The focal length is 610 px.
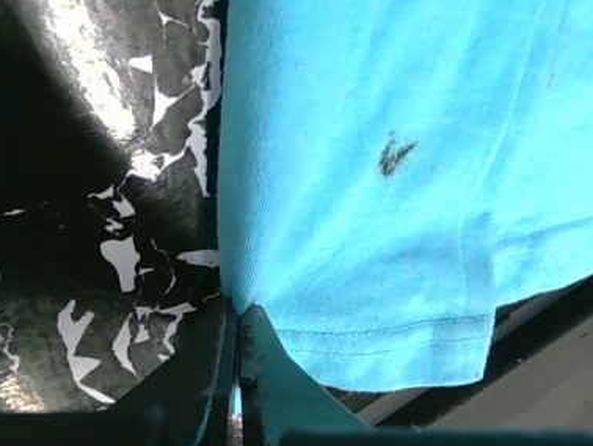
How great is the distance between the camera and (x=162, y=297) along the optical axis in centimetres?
13.9

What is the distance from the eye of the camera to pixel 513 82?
15.6 cm

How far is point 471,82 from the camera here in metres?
0.15

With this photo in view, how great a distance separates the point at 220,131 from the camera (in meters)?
0.12

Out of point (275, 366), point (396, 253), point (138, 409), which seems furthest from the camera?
point (396, 253)

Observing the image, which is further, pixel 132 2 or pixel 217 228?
pixel 217 228

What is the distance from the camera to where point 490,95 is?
0.505 feet

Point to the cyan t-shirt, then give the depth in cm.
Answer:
(433, 96), 14.5 cm

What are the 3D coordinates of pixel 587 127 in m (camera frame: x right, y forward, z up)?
(0.083, 0.182, 0.027)

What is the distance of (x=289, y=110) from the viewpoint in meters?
0.12

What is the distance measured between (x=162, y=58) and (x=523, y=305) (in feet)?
0.58

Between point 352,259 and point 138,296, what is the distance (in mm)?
54

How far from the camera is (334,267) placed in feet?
0.50

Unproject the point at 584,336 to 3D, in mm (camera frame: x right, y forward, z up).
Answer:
(119, 261, -47)

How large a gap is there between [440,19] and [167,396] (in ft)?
0.32

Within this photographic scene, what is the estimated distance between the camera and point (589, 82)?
0.566ft

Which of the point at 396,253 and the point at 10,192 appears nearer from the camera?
the point at 10,192

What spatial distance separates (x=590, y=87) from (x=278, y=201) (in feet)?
0.33
